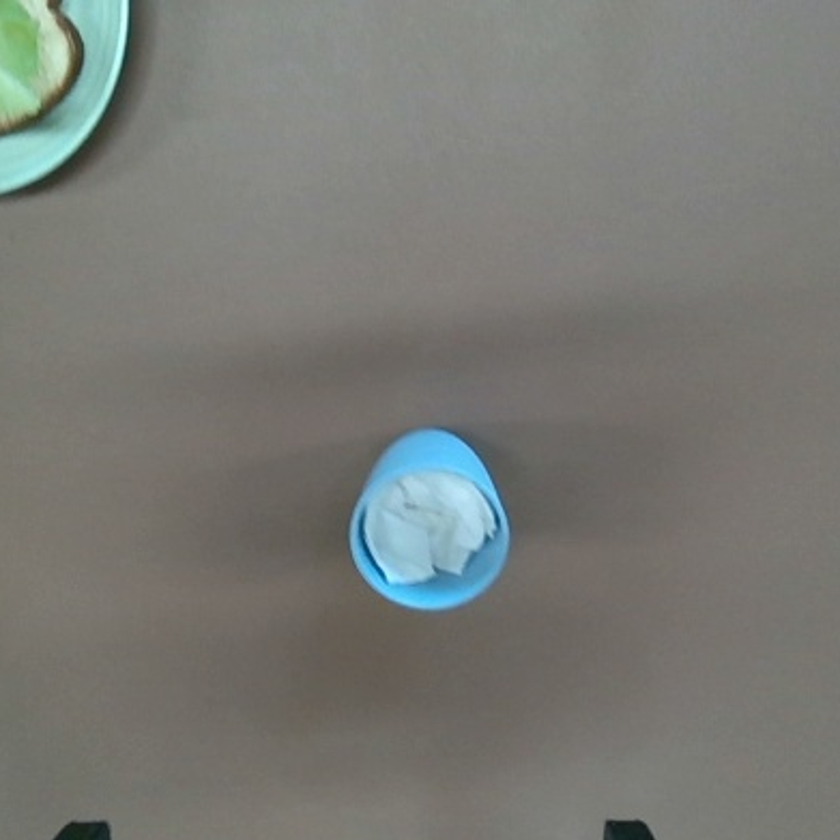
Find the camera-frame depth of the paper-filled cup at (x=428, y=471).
about 0.431 m

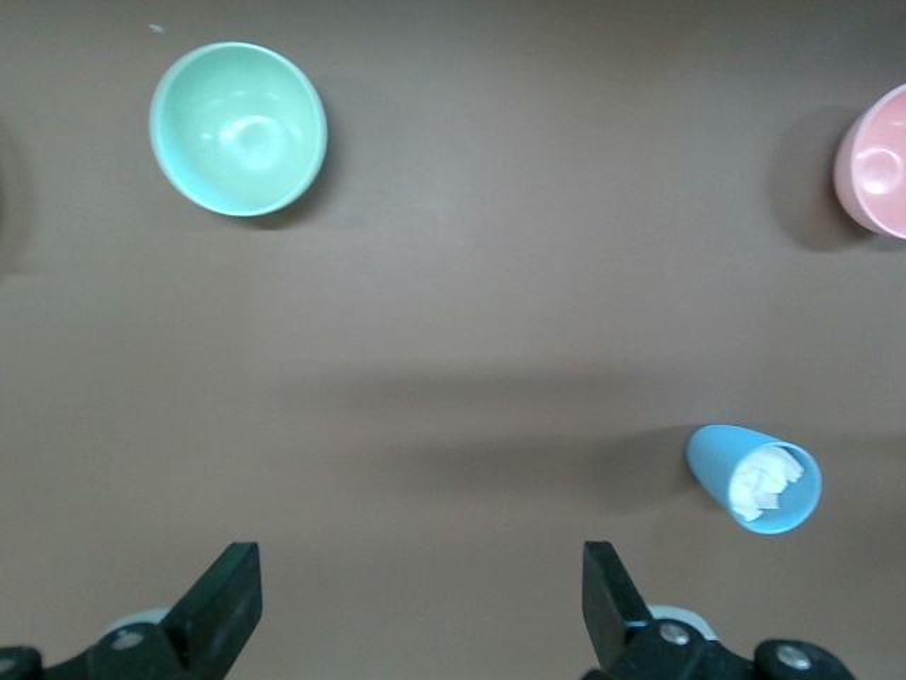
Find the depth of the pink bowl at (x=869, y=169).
about 0.507 m

